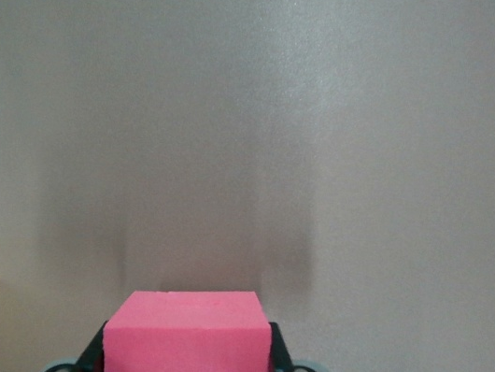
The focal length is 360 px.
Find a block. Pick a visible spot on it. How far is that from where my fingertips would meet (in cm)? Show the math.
Where the fingertips would meet: at (190, 352), depth ≈ 16.4 cm
Block: at (188, 353), depth ≈ 12.7 cm
Ahead = object depth − fingertip depth = 12.7 − 16.4 = -3.7 cm
Right of the fingertips ≈ 0.2 cm
Down from the fingertips ≈ -1.4 cm
Straight-line distance = √(ahead² + right² + down²) = √((-3.7)² + 0.2² + (-1.4)²) = 4.0 cm
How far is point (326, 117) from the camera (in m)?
0.190
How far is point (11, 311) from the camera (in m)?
0.198
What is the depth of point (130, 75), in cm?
20.0
